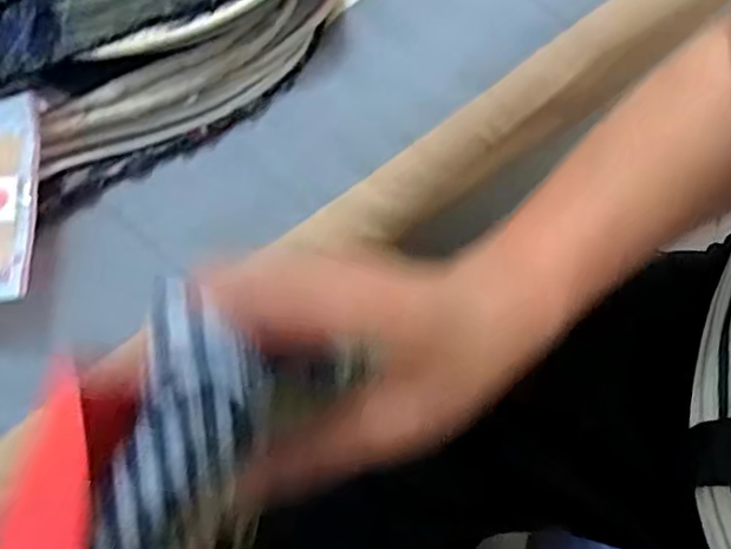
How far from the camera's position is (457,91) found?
1.142ft

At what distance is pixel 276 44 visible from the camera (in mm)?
354

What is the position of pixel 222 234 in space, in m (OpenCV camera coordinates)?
(-0.066, -0.019, 0.339)

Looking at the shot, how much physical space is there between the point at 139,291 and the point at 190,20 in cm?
12.7

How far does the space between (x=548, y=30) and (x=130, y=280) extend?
0.25 meters

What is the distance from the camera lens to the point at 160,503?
13.5cm

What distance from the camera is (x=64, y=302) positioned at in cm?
33.4

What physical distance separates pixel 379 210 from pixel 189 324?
0.21 meters

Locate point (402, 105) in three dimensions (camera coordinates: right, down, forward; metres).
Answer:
(0.021, -0.087, 0.348)

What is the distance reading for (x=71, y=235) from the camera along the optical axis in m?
0.34

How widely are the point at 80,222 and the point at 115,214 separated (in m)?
0.01

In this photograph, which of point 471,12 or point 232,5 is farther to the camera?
point 471,12

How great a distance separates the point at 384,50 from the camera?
357 millimetres

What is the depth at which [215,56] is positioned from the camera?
0.34m

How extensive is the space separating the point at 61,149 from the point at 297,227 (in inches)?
4.59

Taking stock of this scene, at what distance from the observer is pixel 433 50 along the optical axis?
35.5 cm

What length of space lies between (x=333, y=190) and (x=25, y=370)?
158mm

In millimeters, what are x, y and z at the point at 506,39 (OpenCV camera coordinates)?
(76, -126, 354)

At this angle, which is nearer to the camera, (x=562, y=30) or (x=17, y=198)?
(x=17, y=198)

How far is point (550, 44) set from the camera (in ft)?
1.16
